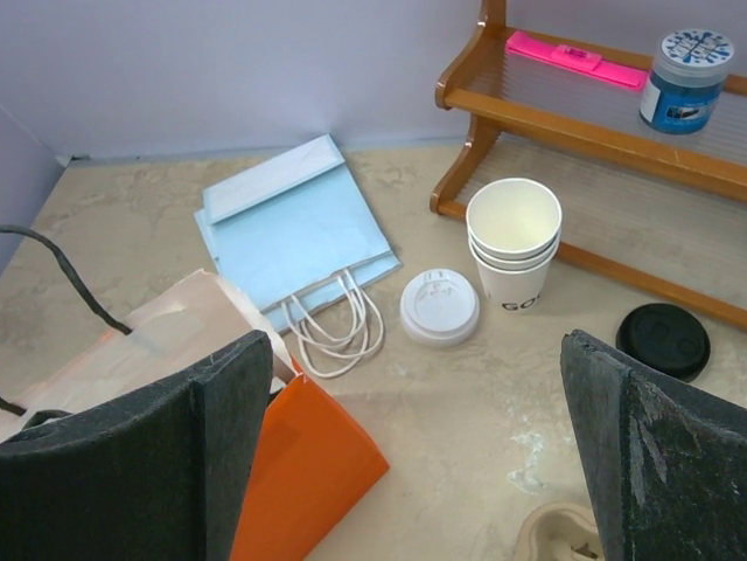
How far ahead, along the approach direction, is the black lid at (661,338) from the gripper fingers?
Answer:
About 19.7 cm
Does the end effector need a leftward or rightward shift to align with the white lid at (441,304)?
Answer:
Right
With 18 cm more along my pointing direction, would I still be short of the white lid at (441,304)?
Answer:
Yes
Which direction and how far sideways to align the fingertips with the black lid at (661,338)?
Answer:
24.3 cm right
